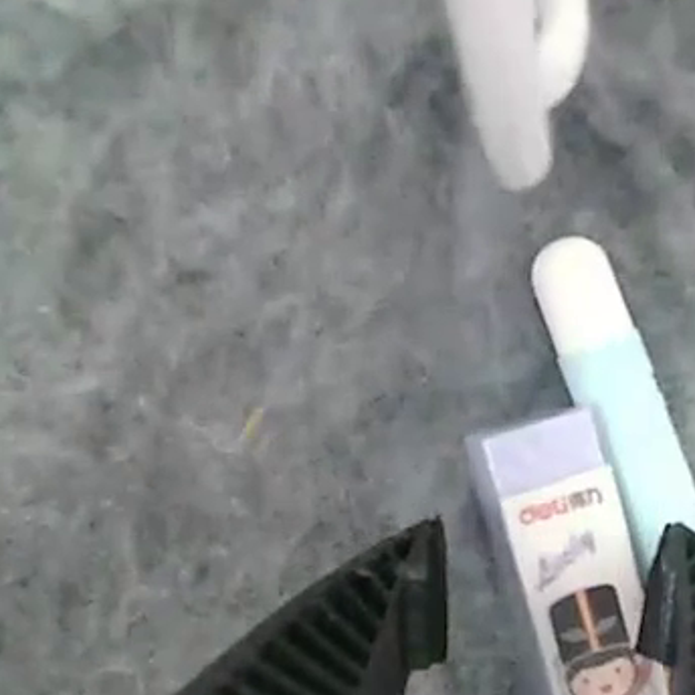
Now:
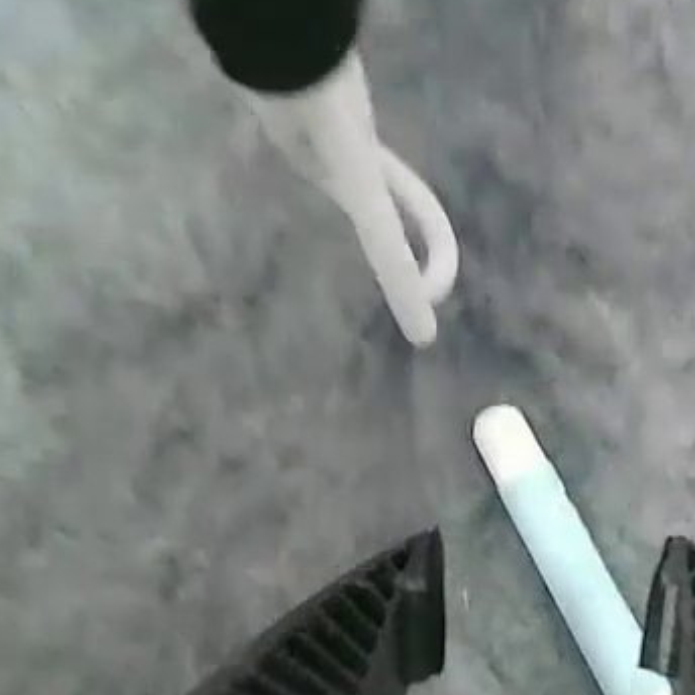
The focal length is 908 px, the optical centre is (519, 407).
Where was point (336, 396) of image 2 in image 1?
[344, 192]
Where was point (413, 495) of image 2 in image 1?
[442, 349]
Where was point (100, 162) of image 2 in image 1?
out of view
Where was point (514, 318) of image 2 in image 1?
[613, 94]
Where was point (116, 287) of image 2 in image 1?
out of view
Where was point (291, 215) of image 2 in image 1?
out of view
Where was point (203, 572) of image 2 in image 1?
[146, 425]
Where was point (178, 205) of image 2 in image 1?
out of view
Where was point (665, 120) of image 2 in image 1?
out of view
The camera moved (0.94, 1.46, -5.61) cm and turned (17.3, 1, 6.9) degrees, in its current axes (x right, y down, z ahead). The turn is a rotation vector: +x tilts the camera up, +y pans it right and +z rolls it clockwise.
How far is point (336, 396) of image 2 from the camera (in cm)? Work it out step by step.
In image 1: (344, 192)
Lens distortion: small
With the camera's turn undone = (344, 192) rotated by (-17.3, -1, -6.9) degrees = (324, 492)
Parallax in y = 492 − 396 = 96 px
Pixels from centre = 492 − 407 = 85 px
Depth = (focal length × move down − pixels from centre × move ahead) / parallax = (908 × 1.46 − 85 × (-5.61)) / 96 = (1325.68 − (-476.85)) / 96 = 1802.53 / 96 = 18.8 cm
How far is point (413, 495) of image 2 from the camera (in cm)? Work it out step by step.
In image 1: (442, 349)
Lens distortion: small
With the camera's turn undone = (442, 349) rotated by (-17.3, -1, -6.9) degrees = (434, 638)
Parallax in y = 638 − 495 = 143 px
Pixels from centre = 638 − 407 = 231 px
Depth = (focal length × move down − pixels from centre × move ahead) / parallax = (908 × 1.46 − 231 × (-5.61)) / 143 = (1325.68 − (-1295.91)) / 143 = 2621.59 / 143 = 18.3 cm
